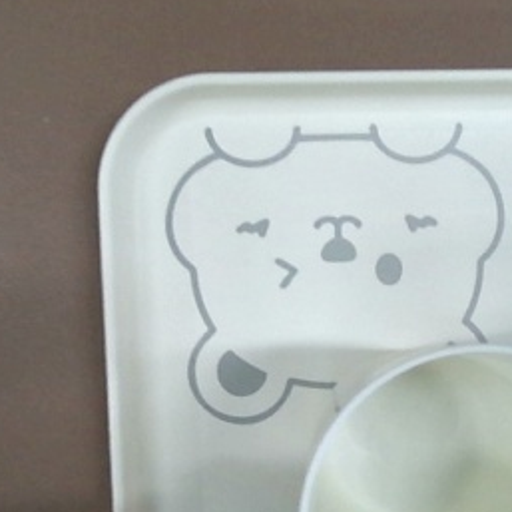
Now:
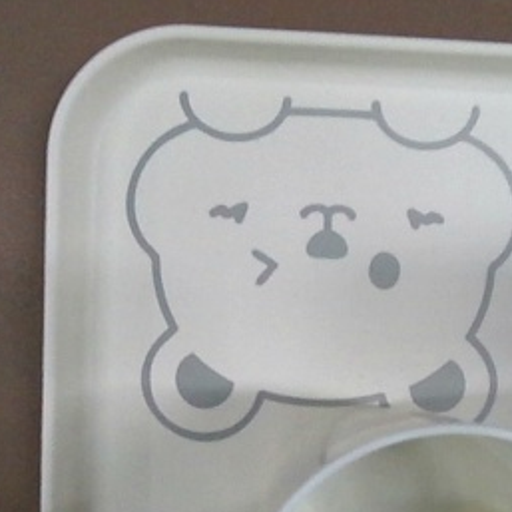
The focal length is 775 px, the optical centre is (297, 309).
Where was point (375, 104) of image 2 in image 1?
[372, 127]
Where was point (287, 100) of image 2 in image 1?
[297, 129]
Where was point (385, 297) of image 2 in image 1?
[391, 292]
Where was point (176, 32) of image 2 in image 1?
[199, 80]
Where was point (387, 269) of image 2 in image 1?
[391, 268]
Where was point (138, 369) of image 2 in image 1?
[185, 366]
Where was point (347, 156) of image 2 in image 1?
[351, 173]
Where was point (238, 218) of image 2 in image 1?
[261, 232]
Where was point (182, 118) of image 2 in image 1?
[208, 151]
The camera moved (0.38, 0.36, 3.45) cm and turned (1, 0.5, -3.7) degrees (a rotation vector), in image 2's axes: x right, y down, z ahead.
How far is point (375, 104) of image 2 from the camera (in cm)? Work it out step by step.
Same point in image 1: (372, 127)
Lens distortion: small
Without the rotation = (372, 127) rotated by (-1, -0.5, 3.7) degrees = (376, 146)
Shift in y = 146 - 104 = 42 px
Pixels from centre = 146 - 309 = -163 px
Depth = (focal length × move down - pixels from centre × move ahead) / shift = (775 × 0.36 - (-163) × 3.45) / 42 = (279 - (-562.35)) / 42 = 841.35 / 42 = 20.0 cm
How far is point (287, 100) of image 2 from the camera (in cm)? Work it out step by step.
Same point in image 1: (297, 129)
Lens distortion: small
Without the rotation = (297, 129) rotated by (-1, -0.5, 3.7) degrees = (301, 143)
Shift in y = 143 - 100 = 43 px
Pixels from centre = 143 - 309 = -166 px
Depth = (focal length × move down - pixels from centre × move ahead) / shift = (775 × 0.36 - (-166) × 3.45) / 43 = (279 - (-572.7)) / 43 = 851.7 / 43 = 19.8 cm
